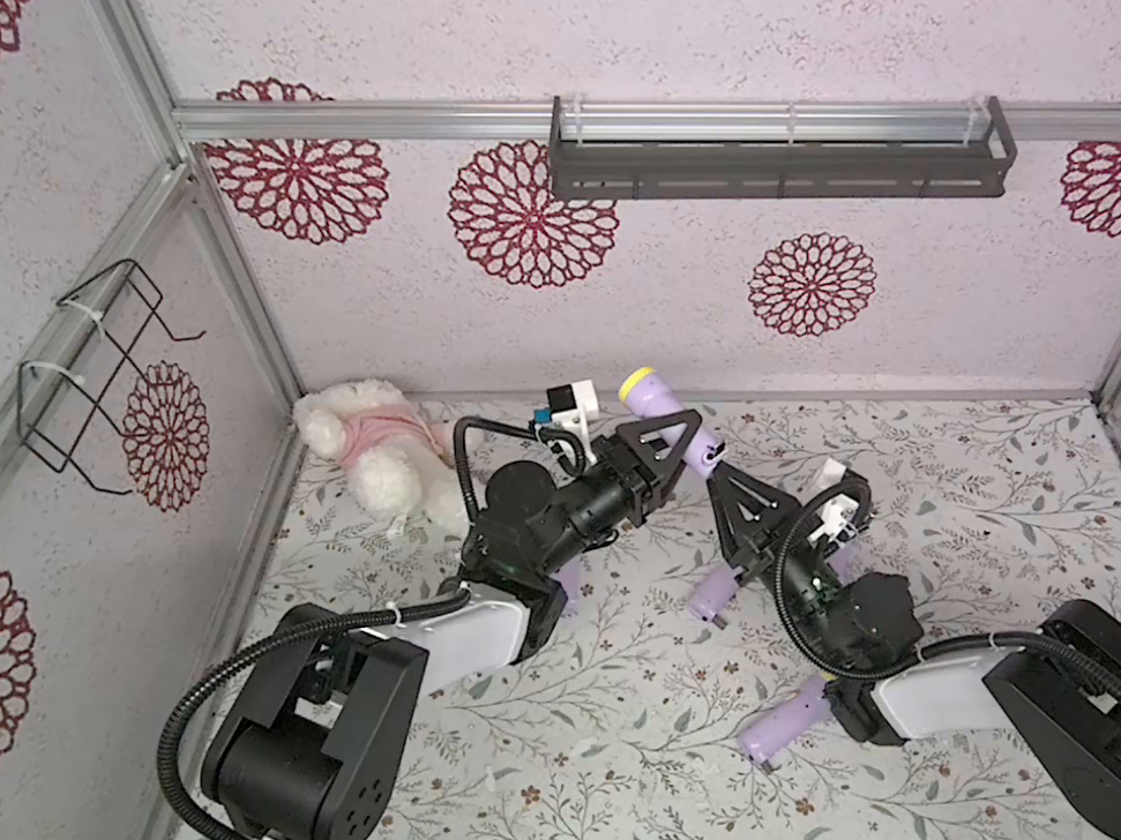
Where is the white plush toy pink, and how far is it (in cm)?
(403, 462), 93.3 cm
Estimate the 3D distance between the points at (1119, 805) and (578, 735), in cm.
55.3
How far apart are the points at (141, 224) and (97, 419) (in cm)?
23.7
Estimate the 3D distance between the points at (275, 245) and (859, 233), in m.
0.73
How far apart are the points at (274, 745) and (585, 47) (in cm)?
74.2
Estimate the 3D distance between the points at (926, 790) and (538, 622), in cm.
45.7
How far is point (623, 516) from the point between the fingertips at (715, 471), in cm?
9.9
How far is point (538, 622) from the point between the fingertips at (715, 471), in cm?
21.8
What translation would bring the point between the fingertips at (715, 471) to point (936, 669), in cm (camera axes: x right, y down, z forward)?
16.0, 15.3, -15.2
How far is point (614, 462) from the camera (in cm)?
74.9
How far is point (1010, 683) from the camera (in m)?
0.53
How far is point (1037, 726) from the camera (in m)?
0.53
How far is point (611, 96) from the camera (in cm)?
93.0
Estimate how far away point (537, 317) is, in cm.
117.2
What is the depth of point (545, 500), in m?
0.68
